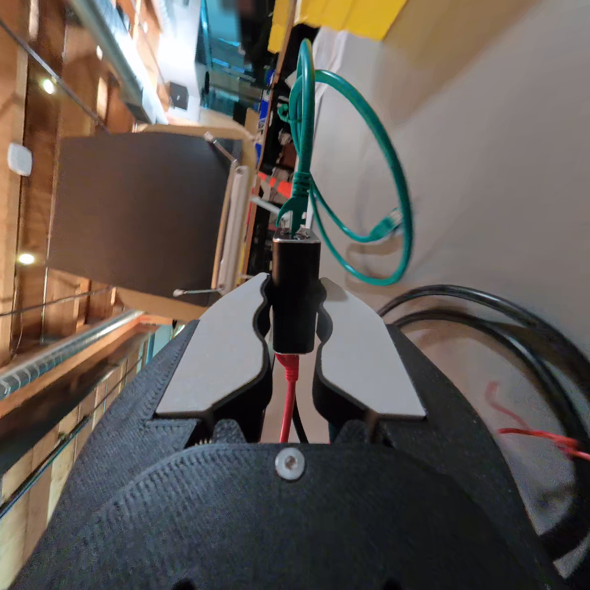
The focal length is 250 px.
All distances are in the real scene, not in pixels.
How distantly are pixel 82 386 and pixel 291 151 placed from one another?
15.538 feet

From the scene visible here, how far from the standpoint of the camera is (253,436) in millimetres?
599

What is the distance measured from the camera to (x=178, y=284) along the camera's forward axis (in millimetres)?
439

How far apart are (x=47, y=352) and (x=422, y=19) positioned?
13.125 ft

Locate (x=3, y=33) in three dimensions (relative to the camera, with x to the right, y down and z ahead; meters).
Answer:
(-2.686, -2.411, 2.283)

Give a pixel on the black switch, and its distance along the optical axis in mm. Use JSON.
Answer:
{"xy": [295, 293], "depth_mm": 114}

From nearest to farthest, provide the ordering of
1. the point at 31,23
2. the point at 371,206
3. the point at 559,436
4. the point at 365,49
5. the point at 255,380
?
the point at 255,380 < the point at 559,436 < the point at 371,206 < the point at 365,49 < the point at 31,23

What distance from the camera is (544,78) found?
11.7 centimetres

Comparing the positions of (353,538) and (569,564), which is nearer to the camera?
(353,538)

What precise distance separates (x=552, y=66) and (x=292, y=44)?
2688 mm

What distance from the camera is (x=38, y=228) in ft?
11.091

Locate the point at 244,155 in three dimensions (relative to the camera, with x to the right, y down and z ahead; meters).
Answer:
(-0.084, -0.234, 0.413)

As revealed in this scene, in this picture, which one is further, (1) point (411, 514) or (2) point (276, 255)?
(2) point (276, 255)

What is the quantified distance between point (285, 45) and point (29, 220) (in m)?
3.769

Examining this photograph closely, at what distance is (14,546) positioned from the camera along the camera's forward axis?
12.639ft

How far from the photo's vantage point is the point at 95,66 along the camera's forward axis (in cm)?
347.8

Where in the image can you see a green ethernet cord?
(392, 178)

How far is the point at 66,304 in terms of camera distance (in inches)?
149.33

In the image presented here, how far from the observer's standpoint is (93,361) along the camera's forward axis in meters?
4.104

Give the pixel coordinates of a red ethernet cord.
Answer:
[289,399]
